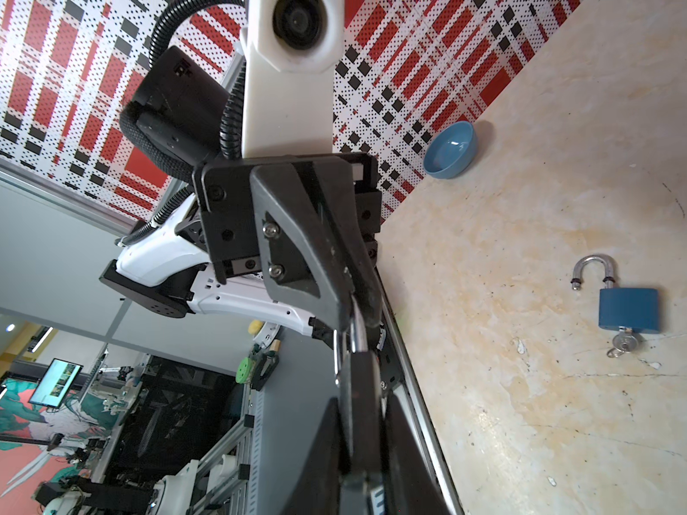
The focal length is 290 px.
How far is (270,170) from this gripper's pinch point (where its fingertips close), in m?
0.10

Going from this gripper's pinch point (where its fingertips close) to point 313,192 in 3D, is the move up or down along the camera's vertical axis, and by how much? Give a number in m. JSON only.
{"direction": "up", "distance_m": 0.079}

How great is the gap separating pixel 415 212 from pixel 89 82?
25.65 inches

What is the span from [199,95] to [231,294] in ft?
1.05

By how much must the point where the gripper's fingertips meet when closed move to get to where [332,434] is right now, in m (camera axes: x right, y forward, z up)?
(-0.006, -0.020, 0.006)

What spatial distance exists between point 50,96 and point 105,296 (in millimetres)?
465

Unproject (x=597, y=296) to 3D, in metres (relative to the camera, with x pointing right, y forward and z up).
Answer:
(0.285, 0.310, -0.041)

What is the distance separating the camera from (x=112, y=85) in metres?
0.54

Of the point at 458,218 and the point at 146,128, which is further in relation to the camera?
the point at 458,218

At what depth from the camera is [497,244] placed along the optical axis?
0.44 metres

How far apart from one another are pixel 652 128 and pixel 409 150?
1.396 feet

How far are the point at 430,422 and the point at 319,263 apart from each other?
394mm

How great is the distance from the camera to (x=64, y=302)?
2.604 ft

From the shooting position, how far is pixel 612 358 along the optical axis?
27.9cm

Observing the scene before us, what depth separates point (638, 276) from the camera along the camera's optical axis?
28.9cm

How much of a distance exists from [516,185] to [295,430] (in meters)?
0.62

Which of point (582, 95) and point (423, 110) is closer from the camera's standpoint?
point (582, 95)

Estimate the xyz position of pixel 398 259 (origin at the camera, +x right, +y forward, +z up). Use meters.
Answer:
(0.118, 0.608, -0.004)

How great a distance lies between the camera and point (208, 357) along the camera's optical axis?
1.02m

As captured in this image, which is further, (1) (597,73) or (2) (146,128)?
(1) (597,73)

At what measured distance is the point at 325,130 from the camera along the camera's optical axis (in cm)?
15.5

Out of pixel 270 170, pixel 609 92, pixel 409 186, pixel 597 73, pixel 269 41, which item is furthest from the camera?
pixel 409 186

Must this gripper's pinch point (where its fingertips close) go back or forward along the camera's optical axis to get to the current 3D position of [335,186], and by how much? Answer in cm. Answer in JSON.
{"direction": "forward", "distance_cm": 4.1}

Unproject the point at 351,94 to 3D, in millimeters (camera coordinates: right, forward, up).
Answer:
(18, 601, 321)

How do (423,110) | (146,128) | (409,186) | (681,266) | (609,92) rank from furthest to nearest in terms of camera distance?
(409,186), (423,110), (609,92), (681,266), (146,128)

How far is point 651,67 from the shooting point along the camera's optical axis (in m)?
0.36

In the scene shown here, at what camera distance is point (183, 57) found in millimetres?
184
